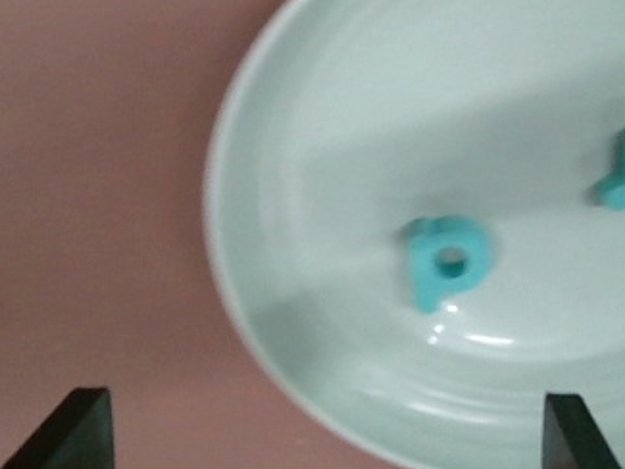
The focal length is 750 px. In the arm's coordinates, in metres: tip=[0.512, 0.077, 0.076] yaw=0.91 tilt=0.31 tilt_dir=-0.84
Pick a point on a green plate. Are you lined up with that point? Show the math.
Green plate: at (533, 22)
Where the gripper would land: (359, 229)
Offset right in the picture ≈ 0.050 m
Offset up in the picture ≈ 0.067 m
Picture right, in the arm's axes = (cos(yaw), sin(yaw)) = (cos(0.91), sin(0.91)) = (0.614, 0.790)
Picture up, in the arm's axes = (-sin(yaw), cos(yaw)) = (-0.790, 0.614)
Move = offset right × picture right + offset up × picture up = 0.050 × (0.614, 0.790) + 0.067 × (-0.790, 0.614) = (-0.022, 0.081) m
New position = tip + move = (0.512, 0.077) + (-0.022, 0.081) = (0.490, 0.158) m
Length of the move = √((-0.022)² + 0.081²) = 0.084 m
Lined up (within 0.02 m)? 0.084 ≥ 0.02, so no
